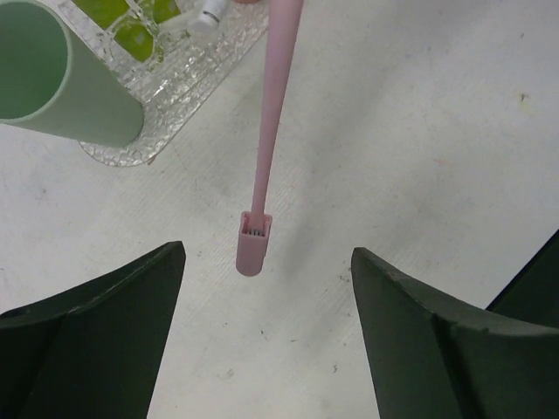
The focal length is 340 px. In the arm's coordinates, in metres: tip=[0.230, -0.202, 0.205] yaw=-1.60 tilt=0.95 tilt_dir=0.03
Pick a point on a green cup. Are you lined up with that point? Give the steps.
Green cup: at (52, 78)
Going straight down, the gripper lands at: (291, 242)
Offset right in the picture: about -0.210 m
Offset up in the picture: about 0.143 m
Picture right, in the arm's axes = (cos(yaw), sin(yaw)) = (cos(-1.60), sin(-1.60)) = (-0.029, -1.000)
Picture up, in the arm's axes = (-sin(yaw), cos(yaw)) = (1.000, -0.029)
Move = offset right * picture right + offset up * picture up = -0.210 * (-0.029, -1.000) + 0.143 * (1.000, -0.029) = (0.149, 0.206) m
New position = tip + move = (0.230, -0.202) + (0.149, 0.206) = (0.379, 0.004) m
Distance to move = sqrt(0.149^2 + 0.206^2) = 0.254 m
Lined up (within 0.02 m)? 0.254 >= 0.02, so no
